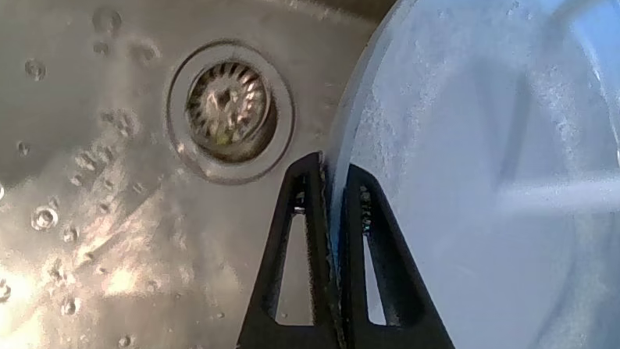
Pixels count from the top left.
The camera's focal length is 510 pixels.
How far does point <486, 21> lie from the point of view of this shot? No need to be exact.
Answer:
181 mm
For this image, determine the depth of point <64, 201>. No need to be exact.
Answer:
340 mm
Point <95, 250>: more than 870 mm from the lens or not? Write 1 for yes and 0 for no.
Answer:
0
